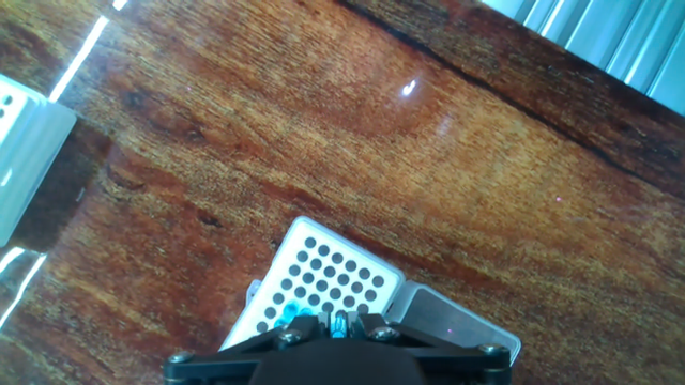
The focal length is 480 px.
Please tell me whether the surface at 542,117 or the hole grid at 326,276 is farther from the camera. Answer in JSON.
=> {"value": "surface at 542,117"}
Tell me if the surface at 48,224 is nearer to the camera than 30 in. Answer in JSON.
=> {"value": true}
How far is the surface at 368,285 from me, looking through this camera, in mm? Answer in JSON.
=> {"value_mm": 325}
